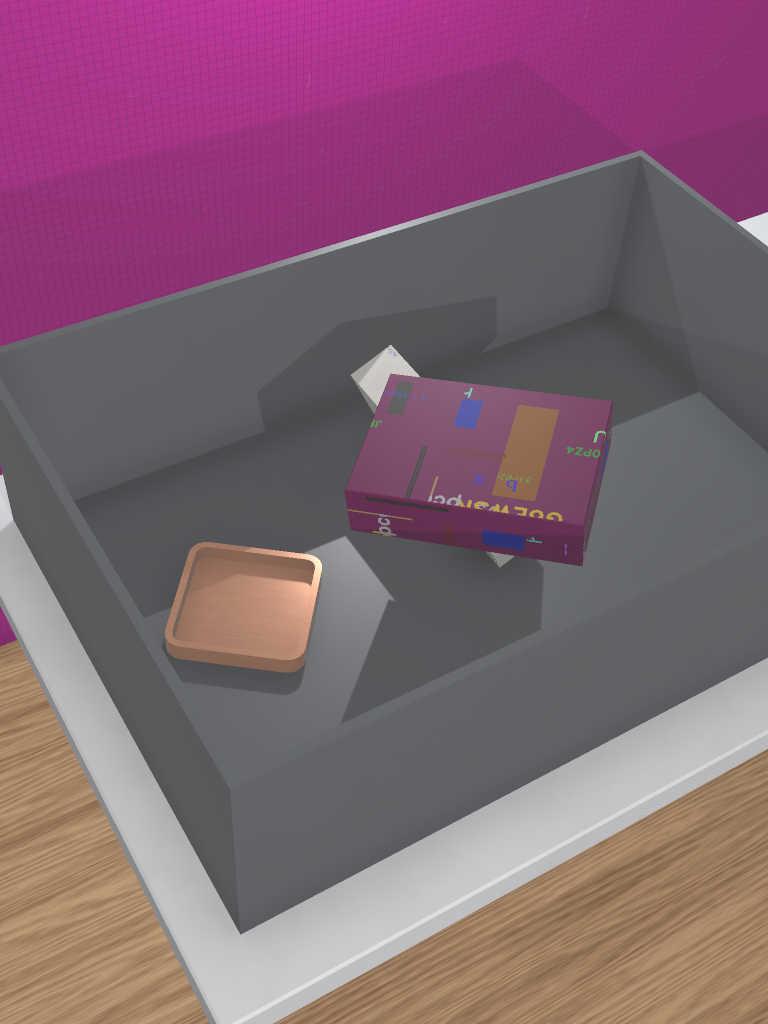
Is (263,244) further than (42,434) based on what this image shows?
Yes

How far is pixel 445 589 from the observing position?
999 mm

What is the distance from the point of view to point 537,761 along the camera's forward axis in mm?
870

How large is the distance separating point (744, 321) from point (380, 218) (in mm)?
584

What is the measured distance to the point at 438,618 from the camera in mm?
979

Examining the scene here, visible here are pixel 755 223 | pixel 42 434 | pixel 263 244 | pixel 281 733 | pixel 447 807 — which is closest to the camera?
pixel 447 807

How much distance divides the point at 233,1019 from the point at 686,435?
0.63 meters

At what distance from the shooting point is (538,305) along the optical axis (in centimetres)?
119.3

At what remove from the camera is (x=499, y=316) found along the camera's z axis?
1174mm

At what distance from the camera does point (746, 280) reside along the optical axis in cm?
107.0

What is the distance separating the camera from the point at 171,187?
4.469 ft

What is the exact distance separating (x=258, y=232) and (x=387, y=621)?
2.124 feet

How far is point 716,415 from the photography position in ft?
3.78

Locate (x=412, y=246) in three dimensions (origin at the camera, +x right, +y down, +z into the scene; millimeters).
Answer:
(23, -217, 1056)

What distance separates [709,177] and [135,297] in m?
0.87

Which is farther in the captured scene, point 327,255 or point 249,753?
point 327,255

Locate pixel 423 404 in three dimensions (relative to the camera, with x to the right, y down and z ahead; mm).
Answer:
(29, -78, 936)
